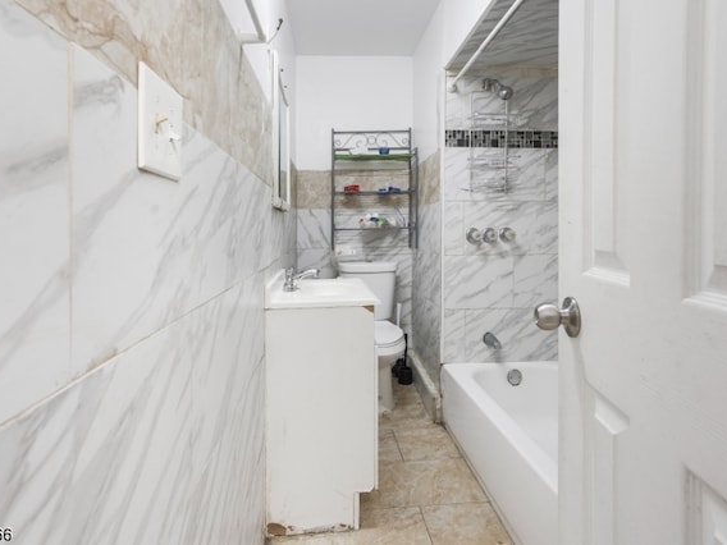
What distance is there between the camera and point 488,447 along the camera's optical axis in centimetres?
177

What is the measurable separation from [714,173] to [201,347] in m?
0.80

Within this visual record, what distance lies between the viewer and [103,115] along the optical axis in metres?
0.45

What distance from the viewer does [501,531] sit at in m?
1.58

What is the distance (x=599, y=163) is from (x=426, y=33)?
7.91 ft

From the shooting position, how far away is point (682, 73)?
0.51 metres

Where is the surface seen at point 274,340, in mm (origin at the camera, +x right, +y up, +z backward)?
(-318, -244, -1524)

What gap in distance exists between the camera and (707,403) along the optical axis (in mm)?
472

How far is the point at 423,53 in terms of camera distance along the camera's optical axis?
2805 millimetres

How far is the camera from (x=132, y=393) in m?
0.52

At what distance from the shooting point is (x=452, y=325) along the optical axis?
2.41m

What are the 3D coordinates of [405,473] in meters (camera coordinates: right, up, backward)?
(0.18, -0.90, -1.93)

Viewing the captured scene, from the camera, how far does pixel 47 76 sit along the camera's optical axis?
1.17ft

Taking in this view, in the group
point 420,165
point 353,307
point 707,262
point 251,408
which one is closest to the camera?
point 707,262

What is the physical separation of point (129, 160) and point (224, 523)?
0.83m

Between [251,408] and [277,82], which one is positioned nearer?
[251,408]

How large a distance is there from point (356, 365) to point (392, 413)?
1172 millimetres

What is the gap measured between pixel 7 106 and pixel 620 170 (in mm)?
725

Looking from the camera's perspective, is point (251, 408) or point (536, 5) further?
point (536, 5)

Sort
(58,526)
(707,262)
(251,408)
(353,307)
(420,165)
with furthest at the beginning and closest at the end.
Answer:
(420,165) → (353,307) → (251,408) → (707,262) → (58,526)

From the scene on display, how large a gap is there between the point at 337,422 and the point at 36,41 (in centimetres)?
141

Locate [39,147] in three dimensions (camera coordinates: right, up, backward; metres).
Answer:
(-0.27, 0.10, -0.34)
